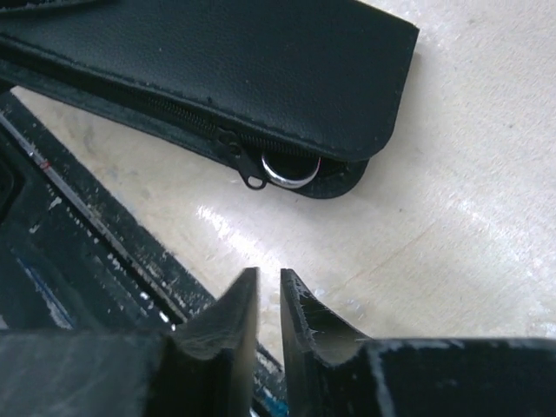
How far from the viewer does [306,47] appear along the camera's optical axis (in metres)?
0.16

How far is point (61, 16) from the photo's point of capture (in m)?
0.15

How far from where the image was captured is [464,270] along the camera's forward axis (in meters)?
0.18

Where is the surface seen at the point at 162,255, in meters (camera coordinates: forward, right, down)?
(0.250, -0.077, 0.032)

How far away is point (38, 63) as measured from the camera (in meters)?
0.15

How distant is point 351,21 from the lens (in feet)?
0.56

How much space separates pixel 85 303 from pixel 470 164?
262 mm

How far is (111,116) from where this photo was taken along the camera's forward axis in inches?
6.43

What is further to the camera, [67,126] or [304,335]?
[67,126]

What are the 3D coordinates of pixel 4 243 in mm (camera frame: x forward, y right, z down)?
(303, -224, 29)

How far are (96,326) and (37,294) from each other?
6.3cm

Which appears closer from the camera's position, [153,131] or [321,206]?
[153,131]

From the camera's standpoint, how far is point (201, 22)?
6.27 inches

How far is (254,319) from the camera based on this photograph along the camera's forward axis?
4.11 inches

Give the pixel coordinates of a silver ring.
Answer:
[288, 170]

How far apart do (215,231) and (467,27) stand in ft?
0.58

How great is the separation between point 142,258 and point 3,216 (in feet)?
0.48

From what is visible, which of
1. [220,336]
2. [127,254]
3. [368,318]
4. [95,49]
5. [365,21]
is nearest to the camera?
[220,336]
